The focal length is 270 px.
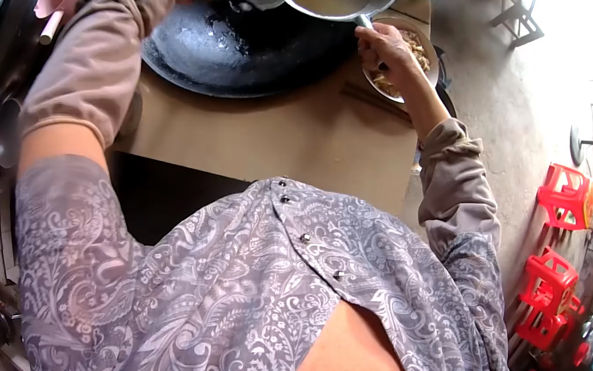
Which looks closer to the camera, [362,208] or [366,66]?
[362,208]

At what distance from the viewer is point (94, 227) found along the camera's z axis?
13.8 centimetres

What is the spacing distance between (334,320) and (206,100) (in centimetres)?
46.9

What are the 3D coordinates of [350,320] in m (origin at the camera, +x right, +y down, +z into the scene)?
(0.043, 0.097, 0.179)

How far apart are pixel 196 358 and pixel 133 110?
1.596ft

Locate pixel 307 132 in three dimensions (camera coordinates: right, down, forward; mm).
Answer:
(21, -100, 512)

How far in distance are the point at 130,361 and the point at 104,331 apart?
0.022 metres

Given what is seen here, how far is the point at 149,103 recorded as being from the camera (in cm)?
50.4

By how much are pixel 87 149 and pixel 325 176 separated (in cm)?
42.4

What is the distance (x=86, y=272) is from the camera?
11.7 centimetres

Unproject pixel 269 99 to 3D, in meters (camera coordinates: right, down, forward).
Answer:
(-0.049, -0.167, 0.507)

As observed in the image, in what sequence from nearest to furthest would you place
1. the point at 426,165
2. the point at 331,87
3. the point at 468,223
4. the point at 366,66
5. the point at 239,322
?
the point at 239,322 < the point at 468,223 < the point at 426,165 < the point at 366,66 < the point at 331,87

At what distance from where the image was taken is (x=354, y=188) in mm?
541

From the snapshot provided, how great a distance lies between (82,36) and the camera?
158 millimetres

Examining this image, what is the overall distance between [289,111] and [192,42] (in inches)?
12.44

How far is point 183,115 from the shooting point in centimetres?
50.1

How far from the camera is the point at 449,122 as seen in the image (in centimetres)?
31.4

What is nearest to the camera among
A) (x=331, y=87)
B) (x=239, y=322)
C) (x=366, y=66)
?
(x=239, y=322)

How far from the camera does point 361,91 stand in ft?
1.703

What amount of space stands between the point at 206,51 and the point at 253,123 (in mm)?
247

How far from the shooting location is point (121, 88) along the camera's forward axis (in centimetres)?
21.6

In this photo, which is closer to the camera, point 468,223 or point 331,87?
point 468,223
